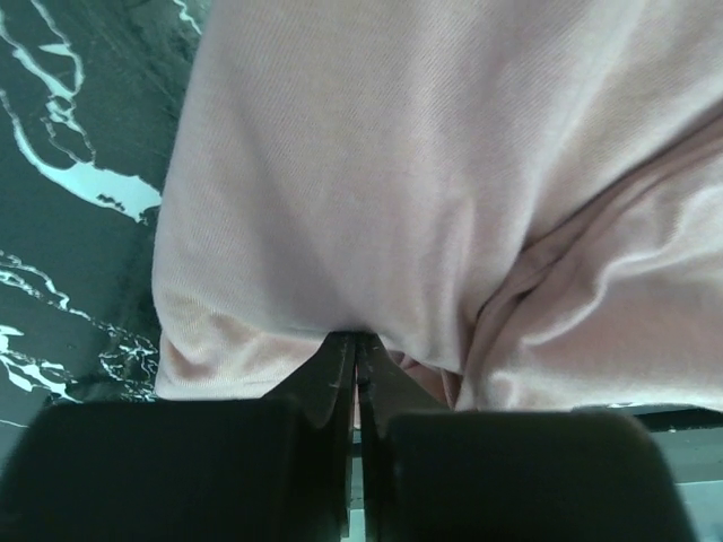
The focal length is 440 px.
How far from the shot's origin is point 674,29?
8.0 centimetres

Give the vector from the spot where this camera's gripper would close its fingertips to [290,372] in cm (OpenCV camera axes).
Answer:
(-2.4, 1.6, 1.2)

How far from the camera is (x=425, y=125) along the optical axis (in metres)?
0.092

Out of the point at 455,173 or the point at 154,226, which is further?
the point at 154,226

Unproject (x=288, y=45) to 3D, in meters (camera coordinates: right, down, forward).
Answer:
(-0.014, -0.042, 0.079)

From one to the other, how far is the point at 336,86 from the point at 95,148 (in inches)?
2.36

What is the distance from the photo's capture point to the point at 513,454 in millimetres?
32

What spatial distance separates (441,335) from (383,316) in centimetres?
1.8

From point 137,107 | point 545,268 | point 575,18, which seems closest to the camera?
point 575,18

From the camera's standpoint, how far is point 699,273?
123mm

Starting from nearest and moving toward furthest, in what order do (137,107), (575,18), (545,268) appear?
(575,18) → (137,107) → (545,268)

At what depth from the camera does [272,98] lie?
86 millimetres

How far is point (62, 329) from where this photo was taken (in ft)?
0.512

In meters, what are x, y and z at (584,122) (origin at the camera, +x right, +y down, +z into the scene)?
(0.048, -0.033, 0.095)

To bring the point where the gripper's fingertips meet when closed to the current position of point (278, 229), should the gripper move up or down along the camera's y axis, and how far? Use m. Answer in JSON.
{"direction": "up", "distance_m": 0.030}

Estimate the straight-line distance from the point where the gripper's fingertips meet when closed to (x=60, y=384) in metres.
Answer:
0.137

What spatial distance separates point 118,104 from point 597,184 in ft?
0.364

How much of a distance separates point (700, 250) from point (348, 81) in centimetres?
10.2

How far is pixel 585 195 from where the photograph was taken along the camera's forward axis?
108 millimetres

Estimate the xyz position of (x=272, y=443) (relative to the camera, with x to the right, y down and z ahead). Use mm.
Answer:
(-7, 12, 32)

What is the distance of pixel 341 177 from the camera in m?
0.100

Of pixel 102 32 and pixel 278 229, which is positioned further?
pixel 278 229

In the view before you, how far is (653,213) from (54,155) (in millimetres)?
143

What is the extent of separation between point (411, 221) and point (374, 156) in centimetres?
2.0

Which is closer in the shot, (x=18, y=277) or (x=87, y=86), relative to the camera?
(x=87, y=86)

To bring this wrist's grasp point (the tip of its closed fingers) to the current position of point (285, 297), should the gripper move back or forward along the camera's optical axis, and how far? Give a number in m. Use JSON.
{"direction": "back", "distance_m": 0.025}

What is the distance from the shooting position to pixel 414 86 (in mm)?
87
